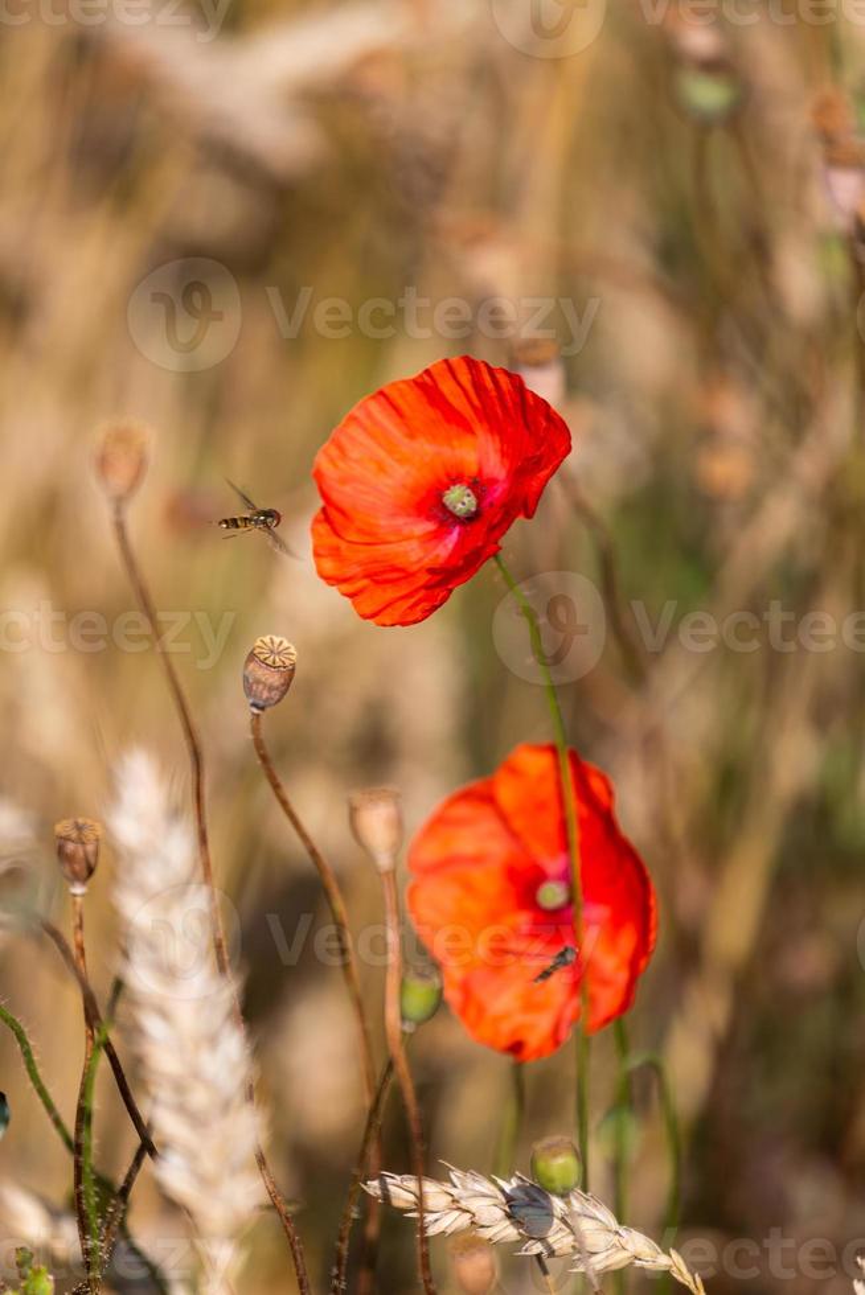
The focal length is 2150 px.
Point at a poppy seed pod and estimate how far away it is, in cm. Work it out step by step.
Position in the image: (377, 823)
Opposite edges: (369, 788), (388, 871)
Span in the image = sqrt((388 - 369)^2 + (871 - 788)^2) = 85 px
Physical span: about 1.7 cm
Distance from the camera = focal length * physical span / span in the image = 2150 * 1.7 / 85 = 43.0 cm
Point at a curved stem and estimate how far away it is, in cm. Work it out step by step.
Position in the image: (570, 850)
Opposite edges: (496, 554), (586, 1188)
Span in the image = sqrt((586 - 496)^2 + (1188 - 554)^2) = 640 px
Physical span: about 12.5 cm
Distance from the camera = focal length * physical span / span in the image = 2150 * 12.5 / 640 = 42.0 cm
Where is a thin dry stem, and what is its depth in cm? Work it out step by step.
Position in the image: (345, 965)
Opposite edges: (258, 711), (369, 1282)
Span in the image = sqrt((369 - 258)^2 + (1282 - 711)^2) = 582 px
Physical span: about 11.3 cm
Distance from the camera = focal length * physical span / span in the image = 2150 * 11.3 / 582 = 41.7 cm
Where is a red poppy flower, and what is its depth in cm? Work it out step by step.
Position in the image: (531, 904)
Opposite edges: (515, 751), (546, 1052)
Span in the image = sqrt((546 - 515)^2 + (1052 - 751)^2) = 303 px
Physical span: about 6.5 cm
Distance from the camera = focal length * physical span / span in the image = 2150 * 6.5 / 303 = 46.1 cm
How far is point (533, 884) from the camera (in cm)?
48.7
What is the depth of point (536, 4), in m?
0.688
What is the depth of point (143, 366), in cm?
71.8
